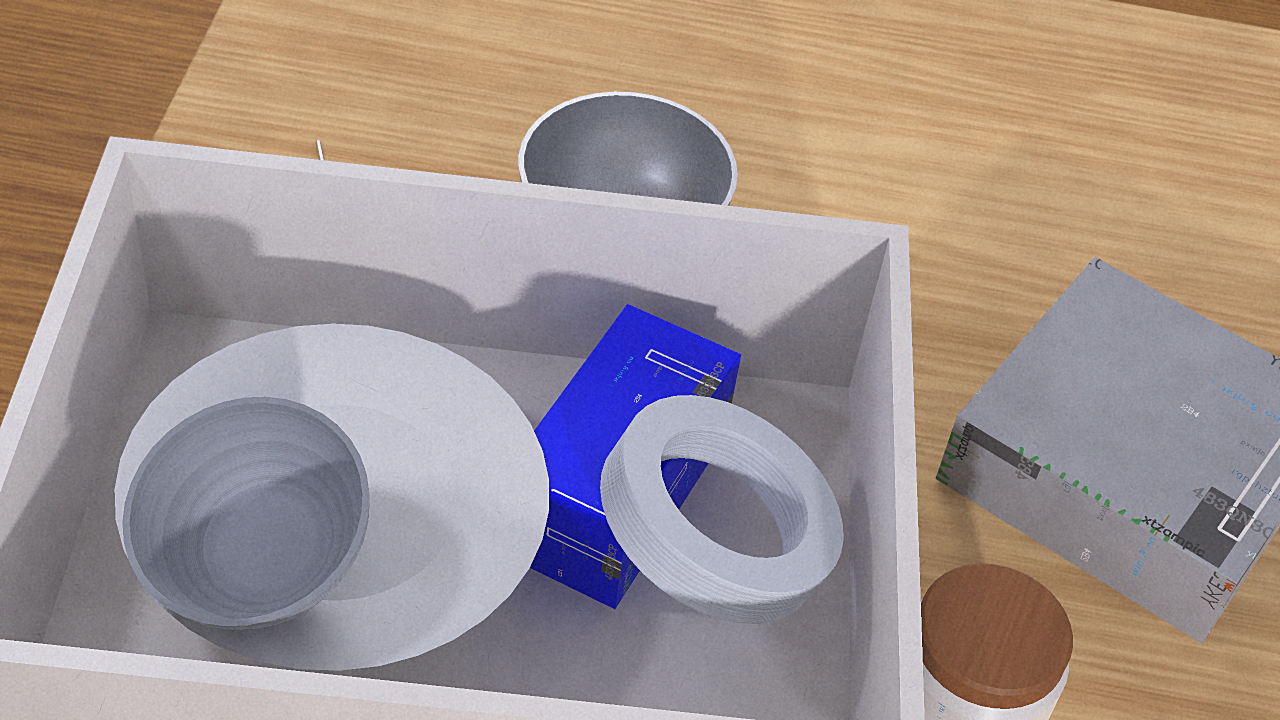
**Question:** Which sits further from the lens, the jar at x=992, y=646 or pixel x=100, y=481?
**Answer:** pixel x=100, y=481

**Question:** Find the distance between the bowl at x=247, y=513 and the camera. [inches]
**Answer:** 33.0 inches

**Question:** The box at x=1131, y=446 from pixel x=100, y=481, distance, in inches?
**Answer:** 20.4 inches

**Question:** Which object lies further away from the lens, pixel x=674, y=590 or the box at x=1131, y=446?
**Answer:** the box at x=1131, y=446

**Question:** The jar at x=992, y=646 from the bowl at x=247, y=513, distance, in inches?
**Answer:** 13.1 inches

